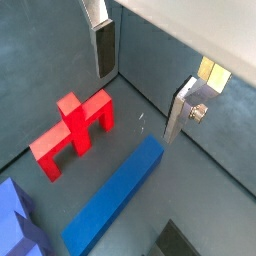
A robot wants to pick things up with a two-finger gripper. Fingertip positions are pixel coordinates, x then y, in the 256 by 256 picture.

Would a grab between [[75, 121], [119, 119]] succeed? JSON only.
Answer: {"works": false, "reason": "finger_hits_object"}

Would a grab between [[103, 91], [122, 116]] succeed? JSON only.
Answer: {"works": false, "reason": "off_balance"}

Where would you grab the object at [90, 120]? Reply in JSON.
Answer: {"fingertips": [[56, 112], [93, 124]]}

